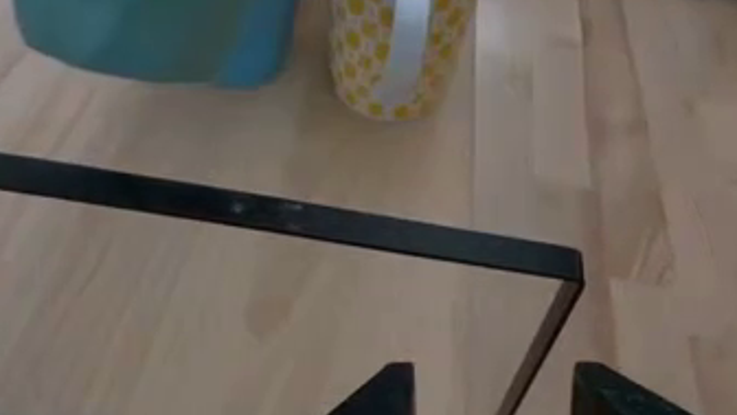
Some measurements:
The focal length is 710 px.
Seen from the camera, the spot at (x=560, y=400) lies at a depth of 0.356m.
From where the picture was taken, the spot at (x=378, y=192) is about 0.386m away.
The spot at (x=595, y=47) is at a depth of 0.614m.
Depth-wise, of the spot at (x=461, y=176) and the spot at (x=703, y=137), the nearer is the spot at (x=461, y=176).
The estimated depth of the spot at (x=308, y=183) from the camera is 0.383m.
